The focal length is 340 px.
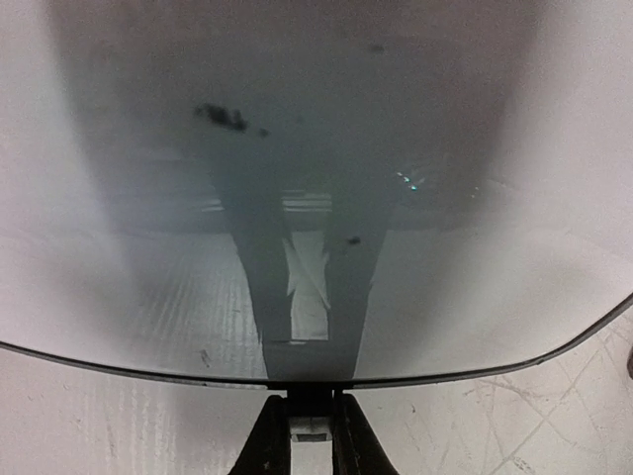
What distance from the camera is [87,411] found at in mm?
108

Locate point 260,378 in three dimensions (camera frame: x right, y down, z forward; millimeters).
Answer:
(-15, 44, 101)

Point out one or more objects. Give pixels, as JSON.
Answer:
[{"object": "whiteboard", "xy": [316, 148]}]

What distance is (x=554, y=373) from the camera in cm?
12.6

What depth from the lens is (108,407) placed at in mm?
110

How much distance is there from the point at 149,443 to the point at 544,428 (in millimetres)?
181

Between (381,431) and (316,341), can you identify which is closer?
(316,341)

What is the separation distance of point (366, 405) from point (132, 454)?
99 mm

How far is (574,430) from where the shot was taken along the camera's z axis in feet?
0.403

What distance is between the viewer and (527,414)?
12.3cm

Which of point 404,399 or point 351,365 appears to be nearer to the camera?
point 351,365

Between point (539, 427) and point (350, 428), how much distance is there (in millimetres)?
120

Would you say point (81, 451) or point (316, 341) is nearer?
point (316, 341)

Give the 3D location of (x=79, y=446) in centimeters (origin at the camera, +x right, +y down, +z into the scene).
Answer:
(-10.0, 9.0, 10.5)

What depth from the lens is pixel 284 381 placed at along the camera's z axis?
103mm

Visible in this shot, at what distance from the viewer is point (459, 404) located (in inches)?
4.78

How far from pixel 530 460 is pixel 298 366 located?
0.137 meters

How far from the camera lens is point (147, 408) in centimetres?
11.2
